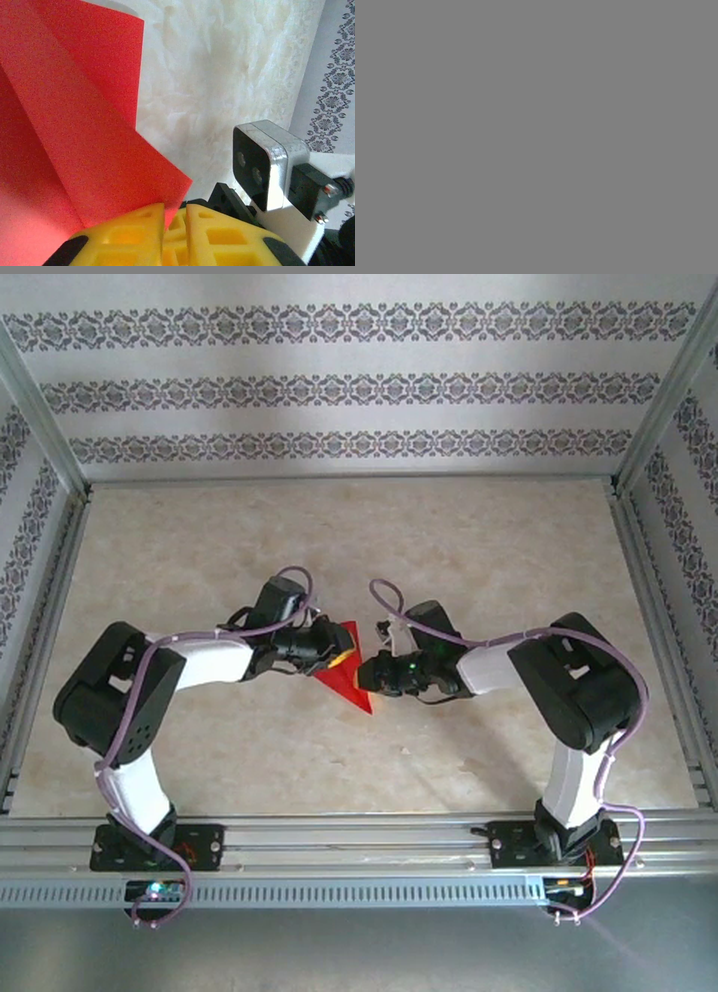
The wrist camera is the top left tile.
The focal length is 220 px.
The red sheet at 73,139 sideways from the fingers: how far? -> 3.9 centimeters left, more or less.
